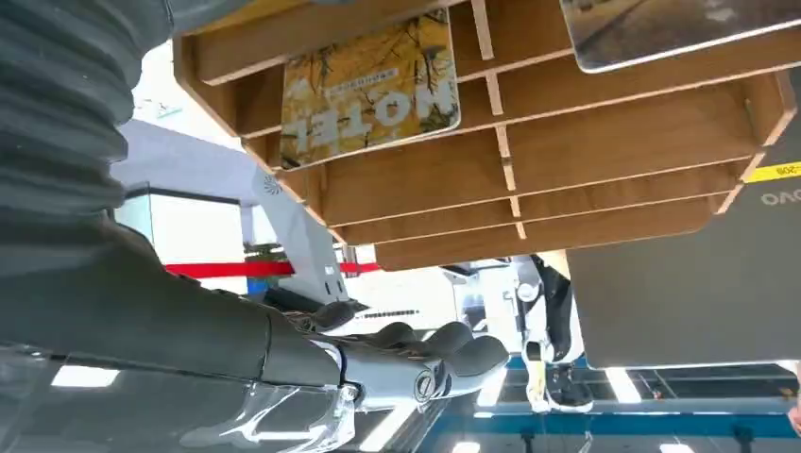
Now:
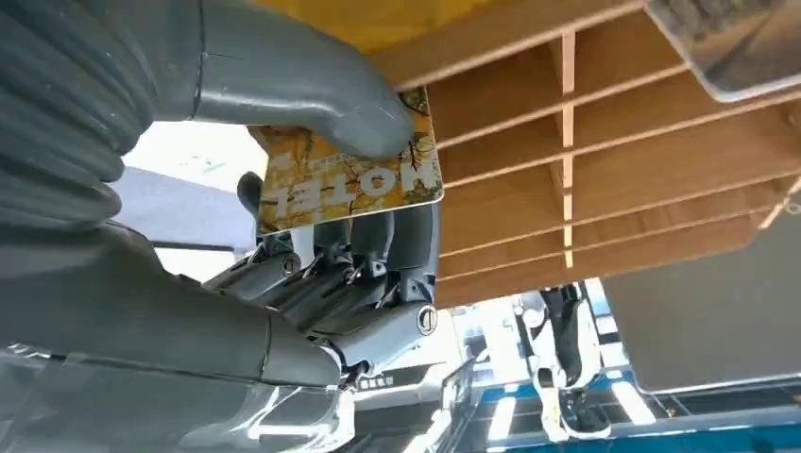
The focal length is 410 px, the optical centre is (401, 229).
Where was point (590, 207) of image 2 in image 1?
[535, 178]
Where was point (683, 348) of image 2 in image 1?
[638, 328]
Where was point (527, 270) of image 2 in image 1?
[481, 238]
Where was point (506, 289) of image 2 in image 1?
[462, 256]
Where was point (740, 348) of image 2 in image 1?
[692, 332]
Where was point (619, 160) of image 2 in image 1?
[570, 133]
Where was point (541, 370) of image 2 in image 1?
[530, 343]
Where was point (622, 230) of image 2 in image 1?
[572, 205]
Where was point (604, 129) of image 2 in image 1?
[540, 98]
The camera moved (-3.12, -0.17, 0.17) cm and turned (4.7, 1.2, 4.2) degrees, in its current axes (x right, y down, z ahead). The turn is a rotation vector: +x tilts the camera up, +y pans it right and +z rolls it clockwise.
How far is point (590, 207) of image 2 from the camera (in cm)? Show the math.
In image 1: (535, 178)
Lens distortion: small
With the camera's turn undone = (535, 178) rotated by (-4.7, -1.2, -4.2) degrees = (522, 203)
Disparity in x = 522 − 590 = -68 px
Pixels from centre = 522 − 401 = 121 px
Depth = (focal length × move right − pixels from centre × move ahead) ÷ disparity = (410 × (-3.12) − 121 × 0.17) ÷ (-68) = (-1279.2 − 20.57) ÷ (-68) = -1299.77 ÷ (-68) = 19.1 cm
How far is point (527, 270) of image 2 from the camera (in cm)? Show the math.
In image 1: (481, 238)
Lens distortion: small
With the camera's turn undone = (481, 238) rotated by (-4.7, -1.2, -4.2) degrees = (474, 266)
Disparity in x = 474 − 527 = -53 px
Pixels from centre = 474 − 401 = 73 px
Depth = (focal length × move right − pixels from centre × move ahead) ÷ disparity = (410 × (-3.12) − 73 × 0.17) ÷ (-53) = (-1279.2 − 12.41) ÷ (-53) = -1291.61 ÷ (-53) = 24.4 cm
